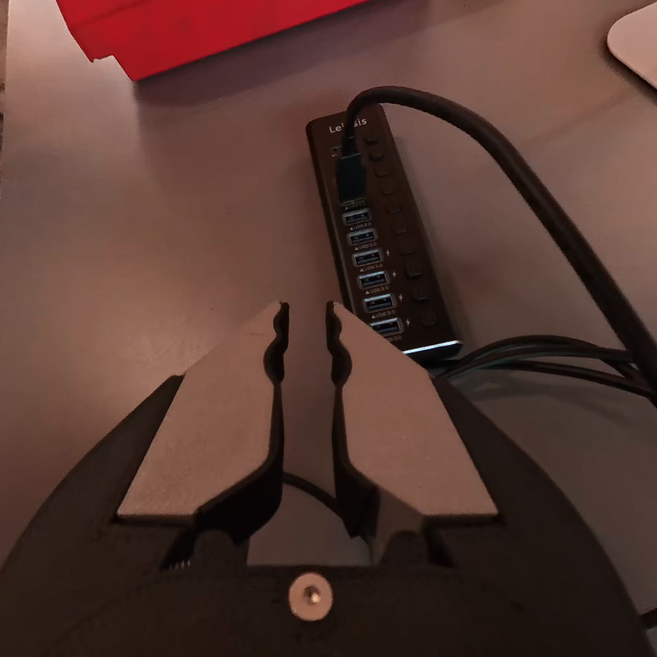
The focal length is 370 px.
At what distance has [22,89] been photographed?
343mm

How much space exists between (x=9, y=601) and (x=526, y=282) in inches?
8.98

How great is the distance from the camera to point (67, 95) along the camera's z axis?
1.083 ft

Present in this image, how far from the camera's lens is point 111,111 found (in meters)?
0.313

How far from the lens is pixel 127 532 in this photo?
0.058 meters

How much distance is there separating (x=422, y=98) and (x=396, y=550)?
12.0cm

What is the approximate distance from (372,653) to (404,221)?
18.9 centimetres

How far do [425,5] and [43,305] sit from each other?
1.206 feet

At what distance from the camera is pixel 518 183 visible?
9.6 cm

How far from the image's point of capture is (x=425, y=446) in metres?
0.077

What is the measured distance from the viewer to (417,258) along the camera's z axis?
7.65 inches

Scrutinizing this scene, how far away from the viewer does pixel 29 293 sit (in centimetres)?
24.7

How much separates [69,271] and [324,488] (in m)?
0.224

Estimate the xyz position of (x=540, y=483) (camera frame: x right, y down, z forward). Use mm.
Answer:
(39, 29, 71)

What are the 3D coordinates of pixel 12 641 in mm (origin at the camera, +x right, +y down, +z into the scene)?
(-41, 41, 45)

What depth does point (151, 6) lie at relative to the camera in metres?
0.274

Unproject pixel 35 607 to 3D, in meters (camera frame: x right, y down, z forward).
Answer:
(-0.041, 0.039, 0.048)
